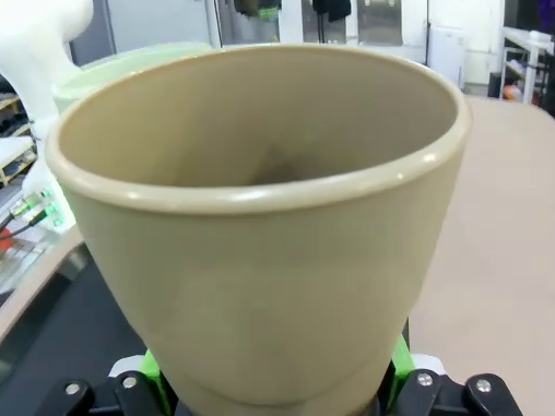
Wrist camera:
The camera sees point column 122, row 37 at a depth of 360.1 cm.
From the camera's viewpoint, the closer of point column 543, row 396 and point column 349, row 403 is point column 349, row 403.
Along the camera's viewing axis, point column 531, row 355 is 20.2 cm out.
The camera sees point column 211, row 118 at a depth of 11.0 cm.
